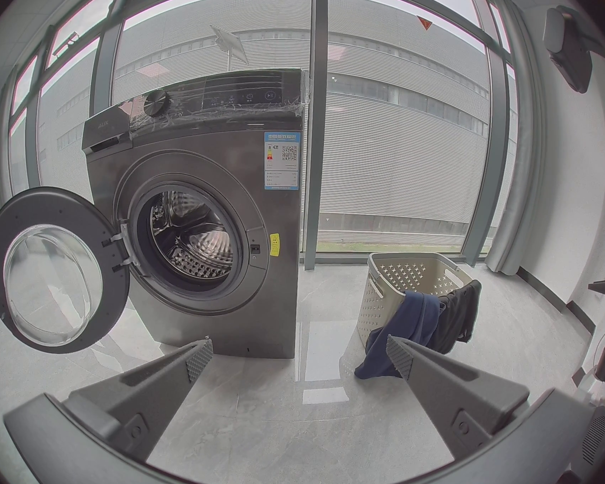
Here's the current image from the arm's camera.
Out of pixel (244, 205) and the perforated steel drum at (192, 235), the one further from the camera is the perforated steel drum at (192, 235).
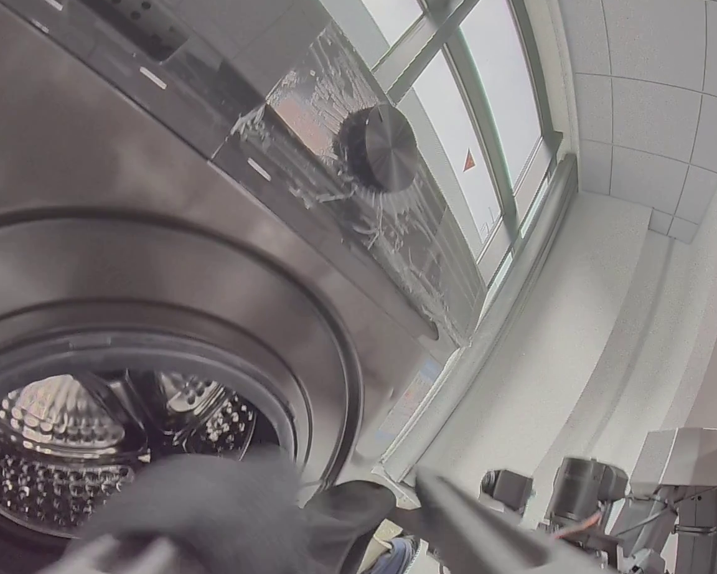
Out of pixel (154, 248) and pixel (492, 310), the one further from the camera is pixel (492, 310).
